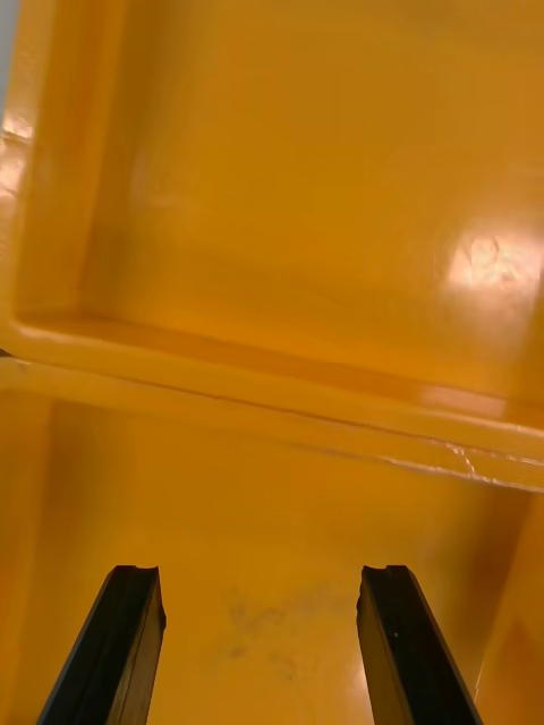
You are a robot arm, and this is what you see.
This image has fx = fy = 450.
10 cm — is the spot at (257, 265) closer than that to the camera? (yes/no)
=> No
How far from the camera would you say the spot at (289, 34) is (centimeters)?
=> Approximately 24.5 cm
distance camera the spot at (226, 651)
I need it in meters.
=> Approximately 0.287 m
